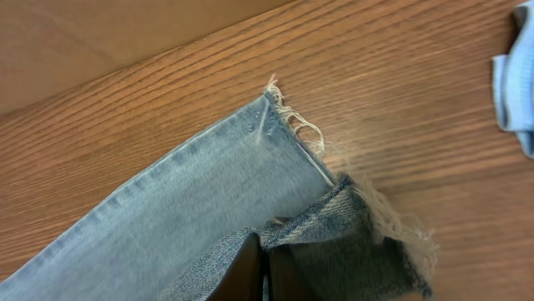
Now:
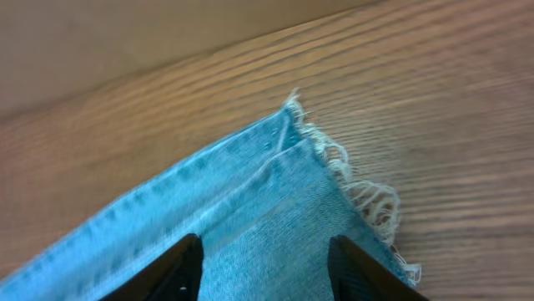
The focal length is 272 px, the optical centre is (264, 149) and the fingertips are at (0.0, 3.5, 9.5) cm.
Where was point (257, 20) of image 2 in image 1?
[221, 13]
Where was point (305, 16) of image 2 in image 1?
[267, 5]
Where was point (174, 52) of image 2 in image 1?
[149, 48]
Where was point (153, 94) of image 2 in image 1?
[134, 88]
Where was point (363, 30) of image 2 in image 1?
[319, 15]
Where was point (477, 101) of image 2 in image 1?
[418, 71]
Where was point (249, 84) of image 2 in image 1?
[220, 72]
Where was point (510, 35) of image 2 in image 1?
[443, 12]
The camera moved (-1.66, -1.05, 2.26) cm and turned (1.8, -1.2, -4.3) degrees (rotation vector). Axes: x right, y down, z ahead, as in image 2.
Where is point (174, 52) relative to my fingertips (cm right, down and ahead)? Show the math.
In image 1: (149, 48)
Lens distortion: small
With the camera's turn undone = (149, 48) rotated by (-1.8, 1.2, 4.3) degrees = (164, 50)
Parallax in x = 164 - 174 = -10 px
Pixels from centre = 164 - 264 = -100 px
Depth = (focal length * move right - pixels from centre * move ahead) / parallax = (272 * (-1.66) - (-100) * 2.26) / (-10) = (-451.52 - (-226)) / (-10) = -225.52 / (-10) = 22.6 cm
Right of the camera = (x - centre x) * depth / focal length = (174 - 264) * 22.6 / 272 = -7.5 cm
Down from the camera = (y - centre y) * depth / focal length = (52 - 149) * 22.6 / 272 = -8.1 cm
From the fingertips = (right, down, depth) - fingertips = (-7.5, -8.1, 22.6) - (0.0, 3.5, 9.5) = (-7.5, -11.6, 13.1) cm
Is that point where the fingertips would close? no
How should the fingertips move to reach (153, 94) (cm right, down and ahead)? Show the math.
In image 1: (134, 88)
Lens distortion: small
With the camera's turn undone = (134, 88) rotated by (-1.8, 1.2, 4.3) degrees = (146, 88)
Parallax in x = 146 - 153 = -7 px, too small to triangulate
Depth ~ 24.4 cm
Right of the camera = (x - centre x) * depth / focal length = (153 - 264) * 24.4 / 272 = -10.0 cm
Down from the camera = (y - centre y) * depth / focal length = (94 - 149) * 24.4 / 272 = -4.9 cm
From the fingertips = (right, down, depth) - fingertips = (-10.0, -4.9, 24.4) - (0.0, 3.5, 9.5) = (-10.0, -8.4, 14.9) cm
Is that point where the fingertips would close? no
